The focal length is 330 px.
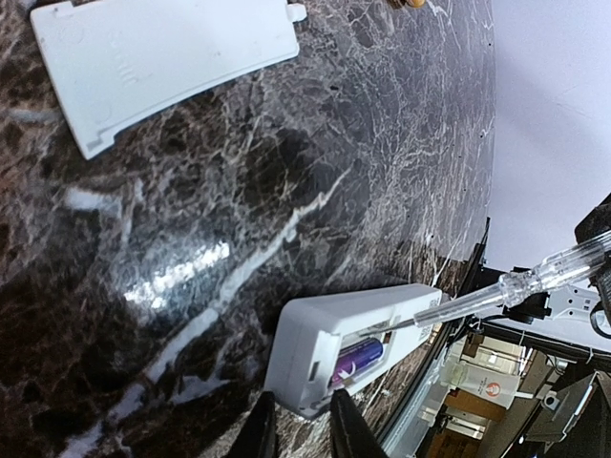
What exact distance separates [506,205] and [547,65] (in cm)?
30.8

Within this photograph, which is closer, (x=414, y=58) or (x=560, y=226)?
(x=414, y=58)

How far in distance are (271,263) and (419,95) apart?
13.1 cm

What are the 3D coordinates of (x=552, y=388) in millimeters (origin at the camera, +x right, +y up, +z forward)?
(720, -447, 654)

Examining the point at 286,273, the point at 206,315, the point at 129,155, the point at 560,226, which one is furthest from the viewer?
the point at 560,226

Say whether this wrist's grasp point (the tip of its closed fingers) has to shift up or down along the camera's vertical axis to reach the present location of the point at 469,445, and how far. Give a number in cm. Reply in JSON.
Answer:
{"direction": "down", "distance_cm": 290.5}

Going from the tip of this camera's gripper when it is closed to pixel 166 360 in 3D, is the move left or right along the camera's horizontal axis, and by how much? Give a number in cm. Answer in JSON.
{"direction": "left", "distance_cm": 3.3}

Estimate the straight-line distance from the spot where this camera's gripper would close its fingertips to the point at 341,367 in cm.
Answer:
1.7

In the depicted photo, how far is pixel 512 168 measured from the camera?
565 mm

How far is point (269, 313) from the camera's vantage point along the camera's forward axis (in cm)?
9.5

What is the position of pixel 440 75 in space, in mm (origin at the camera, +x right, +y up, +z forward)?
(97, 104, 190)

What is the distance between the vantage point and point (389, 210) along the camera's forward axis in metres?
0.152

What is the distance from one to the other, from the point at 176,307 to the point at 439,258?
251 millimetres

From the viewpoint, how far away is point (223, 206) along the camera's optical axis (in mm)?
74

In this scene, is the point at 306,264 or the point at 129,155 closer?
the point at 129,155

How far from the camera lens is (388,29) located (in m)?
0.121

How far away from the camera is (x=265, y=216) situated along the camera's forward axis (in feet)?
0.282

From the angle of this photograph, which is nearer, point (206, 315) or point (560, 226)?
point (206, 315)

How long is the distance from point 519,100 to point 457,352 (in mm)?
565

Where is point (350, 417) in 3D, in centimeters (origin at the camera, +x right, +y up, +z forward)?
(1.4, -4.8, 7.4)

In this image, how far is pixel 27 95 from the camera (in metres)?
0.036

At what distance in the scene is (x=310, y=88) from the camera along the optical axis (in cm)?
9.0

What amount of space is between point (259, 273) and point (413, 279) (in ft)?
0.501

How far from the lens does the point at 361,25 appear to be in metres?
0.104

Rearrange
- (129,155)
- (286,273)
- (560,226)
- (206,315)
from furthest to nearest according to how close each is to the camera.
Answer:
1. (560,226)
2. (286,273)
3. (206,315)
4. (129,155)

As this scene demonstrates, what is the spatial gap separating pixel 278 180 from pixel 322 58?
0.136ft

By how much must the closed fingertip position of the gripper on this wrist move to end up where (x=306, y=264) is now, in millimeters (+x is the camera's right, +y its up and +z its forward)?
(1, 43, 13)
